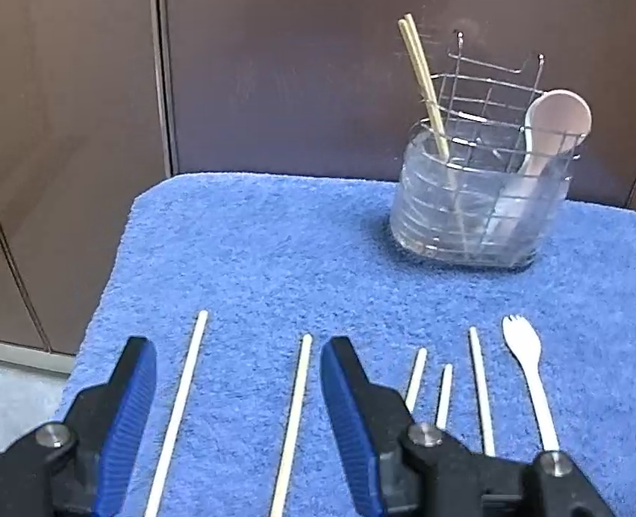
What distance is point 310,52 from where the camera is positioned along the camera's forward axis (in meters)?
0.38

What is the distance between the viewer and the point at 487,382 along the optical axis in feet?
0.95

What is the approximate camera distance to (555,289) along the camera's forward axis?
0.36m

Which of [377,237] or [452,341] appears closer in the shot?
[452,341]

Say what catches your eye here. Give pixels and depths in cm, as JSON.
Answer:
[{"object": "loose chopsticks", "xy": [281, 484], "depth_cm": 22.5}]

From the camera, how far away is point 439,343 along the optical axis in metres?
0.31

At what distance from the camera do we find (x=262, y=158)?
452 mm

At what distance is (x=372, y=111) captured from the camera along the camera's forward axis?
16.57 inches

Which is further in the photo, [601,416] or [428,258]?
[428,258]

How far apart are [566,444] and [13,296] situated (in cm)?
71.0

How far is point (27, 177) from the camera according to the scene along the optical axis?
448 mm

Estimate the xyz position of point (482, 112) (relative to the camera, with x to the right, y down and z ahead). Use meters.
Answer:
(0.168, -0.140, 0.420)

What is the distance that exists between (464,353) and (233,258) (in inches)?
7.51

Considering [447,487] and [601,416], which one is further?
[601,416]

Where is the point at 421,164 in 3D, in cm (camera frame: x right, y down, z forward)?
(7.6, -6.6, 32.3)

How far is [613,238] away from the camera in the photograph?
428 mm

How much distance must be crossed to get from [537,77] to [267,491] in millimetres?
423

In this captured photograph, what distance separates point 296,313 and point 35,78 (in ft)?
1.15
